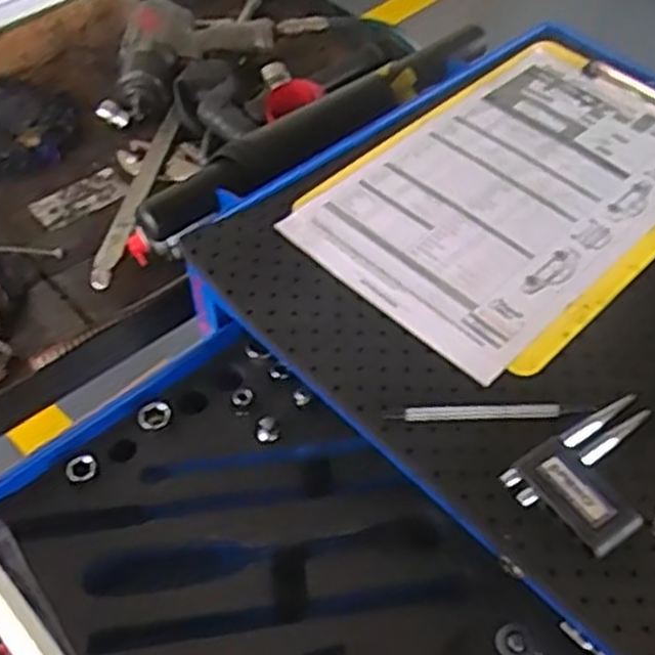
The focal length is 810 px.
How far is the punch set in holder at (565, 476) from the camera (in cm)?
50.2
